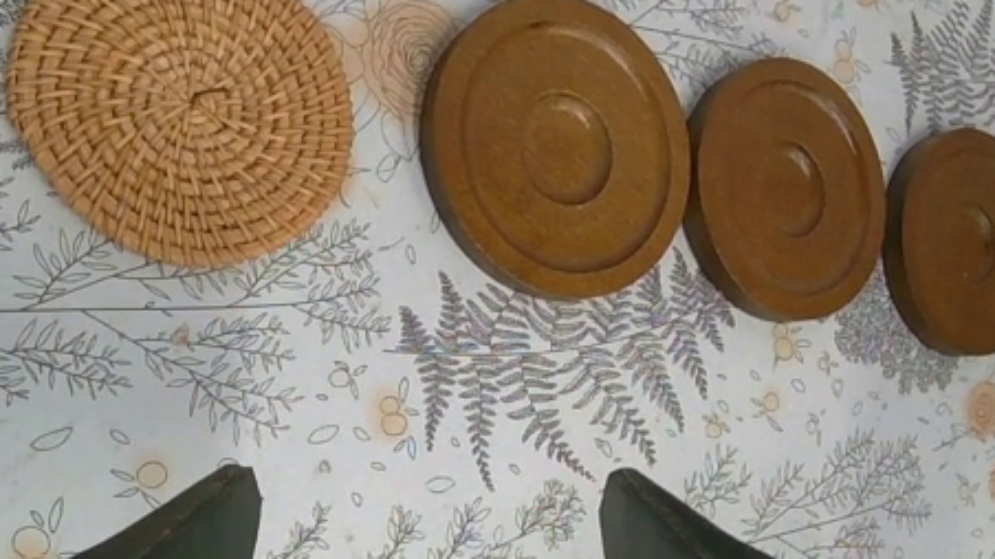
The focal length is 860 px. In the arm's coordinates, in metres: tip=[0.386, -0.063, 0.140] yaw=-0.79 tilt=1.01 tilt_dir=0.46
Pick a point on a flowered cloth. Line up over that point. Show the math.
Flowered cloth: at (399, 386)
Going straight down, the gripper lands at: (246, 458)
Error right in the picture: about 0.051 m
Error up in the picture: about 0.023 m
Picture right, in the arm's axes = (cos(yaw), sin(yaw)) = (cos(-0.79), sin(-0.79)) = (0.704, -0.710)
Picture up, in the arm's axes = (-sin(yaw), cos(yaw)) = (0.710, 0.704)
Move = error right * picture right + error up * picture up = 0.051 * (0.704, -0.710) + 0.023 * (0.710, 0.704) = (0.052, -0.020) m
Goal = tip + move = (0.386, -0.063) + (0.052, -0.020) = (0.438, -0.083) m
Length of the move = sqrt(0.052^2 + (-0.020)^2) = 0.056 m
Lined up before moving (within 0.02 m)? 0.056 >= 0.02, so no
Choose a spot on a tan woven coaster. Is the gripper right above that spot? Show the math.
Tan woven coaster: at (179, 97)
Going straight down, the gripper lands at: (246, 458)
Error right in the picture: about -0.023 m
Error up in the picture: about 0.106 m
Picture right, in the arm's axes = (cos(yaw), sin(yaw)) = (cos(-0.79), sin(-0.79)) = (0.704, -0.710)
Picture up, in the arm's axes = (-sin(yaw), cos(yaw)) = (0.710, 0.704)
Move = error right * picture right + error up * picture up = -0.023 * (0.704, -0.710) + 0.106 * (0.710, 0.704) = (0.059, 0.091) m
Goal = tip + move = (0.386, -0.063) + (0.059, 0.091) = (0.445, 0.028) m
Length of the move = sqrt(0.059^2 + 0.091^2) = 0.108 m
Lined up (within 0.02 m)? 0.108 >= 0.02, so no
